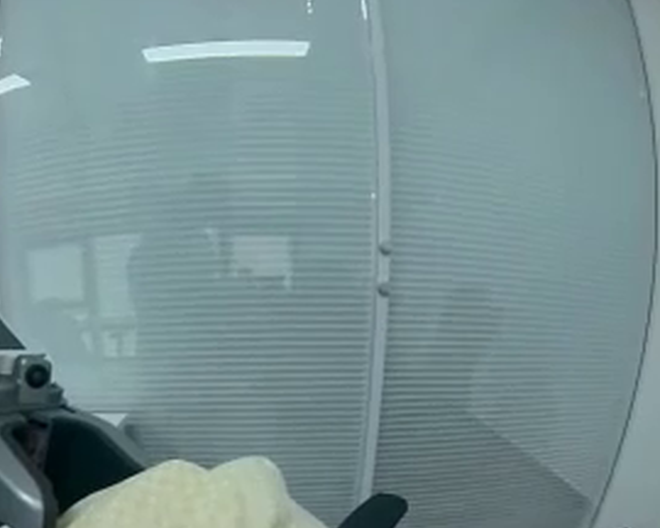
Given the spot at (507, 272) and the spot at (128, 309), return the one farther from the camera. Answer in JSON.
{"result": "spot at (507, 272)"}
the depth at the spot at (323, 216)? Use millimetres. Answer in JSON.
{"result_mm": 1006}
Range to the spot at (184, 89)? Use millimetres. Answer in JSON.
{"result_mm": 960}
